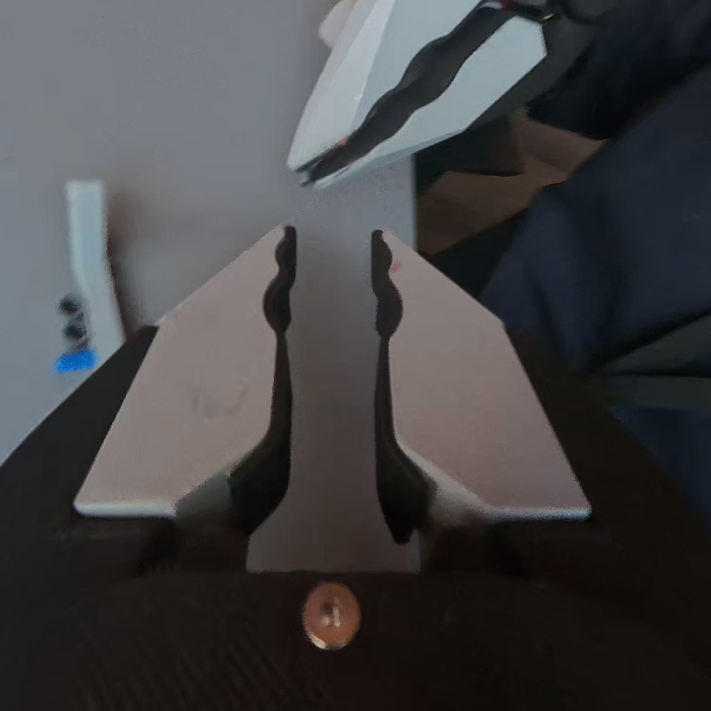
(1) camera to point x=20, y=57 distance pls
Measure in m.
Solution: ~0.152 m.
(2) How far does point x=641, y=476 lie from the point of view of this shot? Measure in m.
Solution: ~0.073 m.
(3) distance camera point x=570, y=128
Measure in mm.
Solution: ~379 mm.
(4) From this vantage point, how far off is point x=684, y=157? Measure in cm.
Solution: ~24.8 cm.
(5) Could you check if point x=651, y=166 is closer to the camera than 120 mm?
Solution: No.
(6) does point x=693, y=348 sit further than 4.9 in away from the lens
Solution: Yes.
